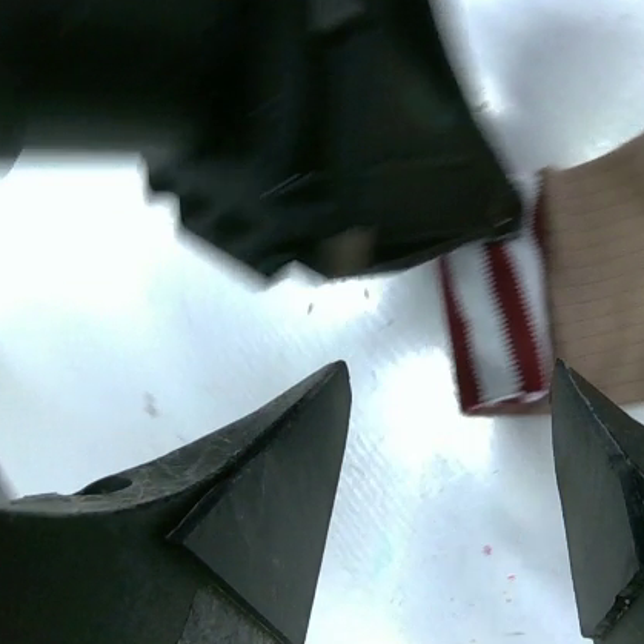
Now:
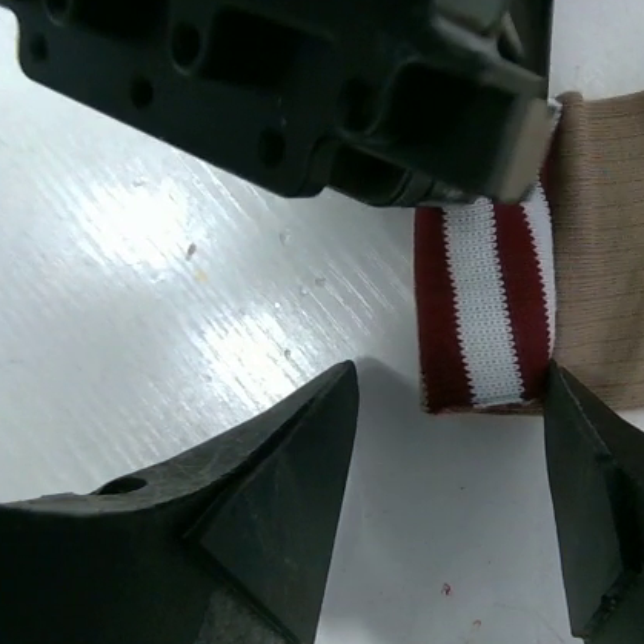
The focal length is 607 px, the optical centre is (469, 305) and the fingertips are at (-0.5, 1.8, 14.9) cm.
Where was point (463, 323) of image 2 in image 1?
[477, 341]
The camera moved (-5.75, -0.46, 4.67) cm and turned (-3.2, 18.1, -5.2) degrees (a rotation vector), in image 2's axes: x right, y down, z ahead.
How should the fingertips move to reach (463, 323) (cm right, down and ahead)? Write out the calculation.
Same point in image 1: (477, 341)
Lens distortion: small
With the camera's turn undone = (477, 341) rotated by (3.2, -18.1, 5.2) degrees = (278, 299)
Shift in x = 278 − 463 = -185 px
Pixels from centre = 278 − 469 = -191 px
Depth = (focal length × move right − pixels from centre × move ahead) ÷ shift = (607 × (-5.75) − (-191) × 4.67) ÷ (-185) = (-3490.25 − (-891.97)) ÷ (-185) = -2598.28 ÷ (-185) = 14.0 cm
Right of the camera = (x − centre x) × depth ÷ focal length = (463 − 469) × 14.0 ÷ 607 = -0.1 cm
Down from the camera = (y − centre y) × depth ÷ focal length = (323 − 305) × 14.0 ÷ 607 = 0.4 cm
From the fingertips = (right, down, depth) − fingertips = (-0.1, 0.4, 14.0) − (-0.5, 1.8, 14.9) = (0.4, -1.4, -0.9) cm
If I closed now, would that point be between the fingertips? maybe
